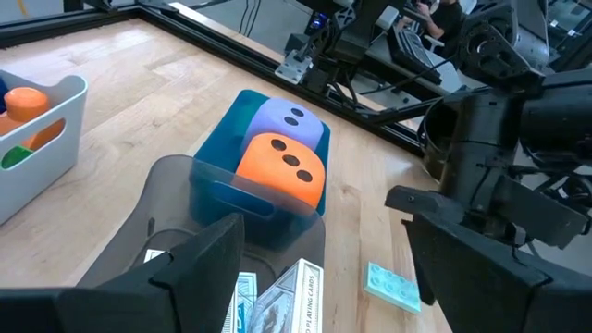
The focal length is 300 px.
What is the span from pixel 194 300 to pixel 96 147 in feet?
1.008

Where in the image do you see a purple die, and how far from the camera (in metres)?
[291,125], 0.334 metres

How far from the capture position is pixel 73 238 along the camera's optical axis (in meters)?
0.235

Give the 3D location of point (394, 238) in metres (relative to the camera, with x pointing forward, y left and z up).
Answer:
(0.396, -0.127, -0.091)

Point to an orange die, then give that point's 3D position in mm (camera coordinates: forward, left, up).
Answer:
[281,166], at (273, 15, 2)

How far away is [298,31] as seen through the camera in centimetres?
338.6

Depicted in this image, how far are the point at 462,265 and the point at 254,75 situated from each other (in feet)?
1.835

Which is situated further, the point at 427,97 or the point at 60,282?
the point at 427,97

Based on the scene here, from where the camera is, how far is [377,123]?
1.956 feet

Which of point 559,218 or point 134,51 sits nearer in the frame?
point 559,218

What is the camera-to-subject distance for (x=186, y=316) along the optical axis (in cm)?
6.4

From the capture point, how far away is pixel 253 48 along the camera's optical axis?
65.8 cm

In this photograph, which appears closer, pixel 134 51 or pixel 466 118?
pixel 466 118

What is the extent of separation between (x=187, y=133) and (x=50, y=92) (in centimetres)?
14.6

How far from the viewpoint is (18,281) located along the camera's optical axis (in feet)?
0.658

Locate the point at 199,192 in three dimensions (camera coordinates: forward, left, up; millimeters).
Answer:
(253, 84, -20)

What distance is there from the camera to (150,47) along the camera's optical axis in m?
0.500

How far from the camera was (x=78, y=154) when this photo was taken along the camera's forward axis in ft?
0.917

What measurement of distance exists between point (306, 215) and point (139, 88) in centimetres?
31.4
